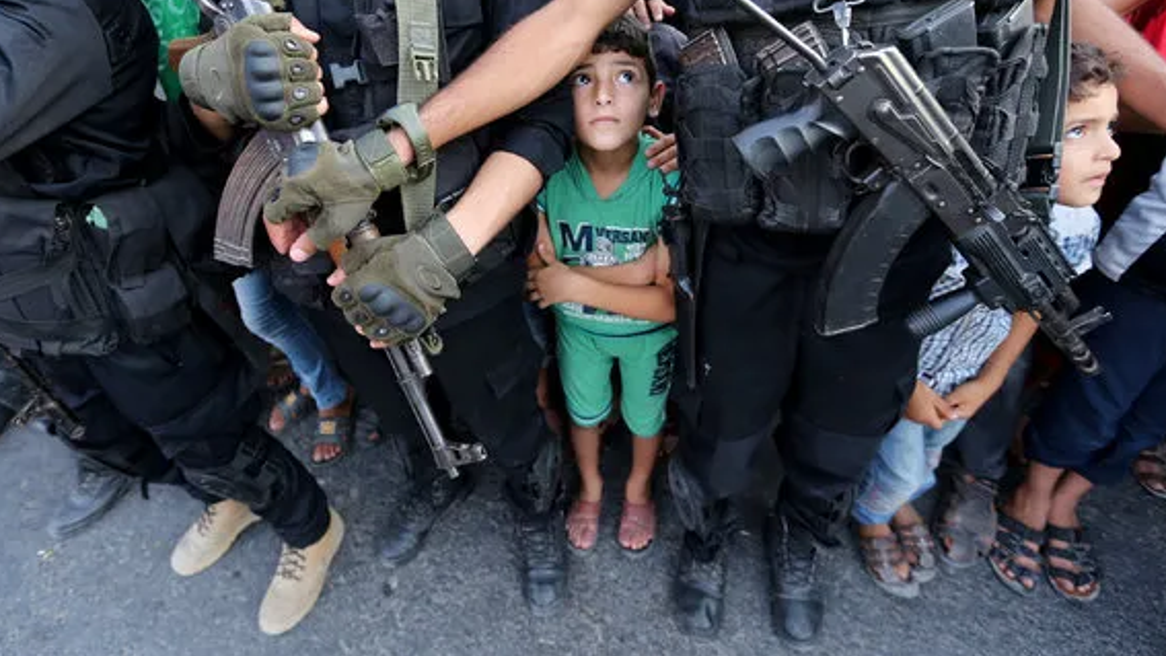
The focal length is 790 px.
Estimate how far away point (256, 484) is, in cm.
134.2
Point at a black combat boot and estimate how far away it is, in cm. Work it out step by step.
Position in the image: (539, 527)
Edge pixels: (543, 609), (545, 439)
Span in the image = √((545 − 543)² + (609 − 439)²) = 170 px
True span ≈ 31.2 cm
Distance from the camera = focal length × true span ÷ span in the image = 790 × 31.2 ÷ 170 = 145.0 cm
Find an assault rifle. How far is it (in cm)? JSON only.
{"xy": [895, 171], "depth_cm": 93.3}
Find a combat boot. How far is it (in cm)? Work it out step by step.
Position in the image: (700, 554)
Edge pixels: (679, 457), (706, 636)
Span in the image = √((706 − 679)² + (636 − 457)²) = 181 px
True span ≈ 31.6 cm
Distance from the camera = focal length × true span ÷ span in the image = 790 × 31.6 ÷ 181 = 137.9 cm
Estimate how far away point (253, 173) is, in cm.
108.7
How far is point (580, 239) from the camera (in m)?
1.307
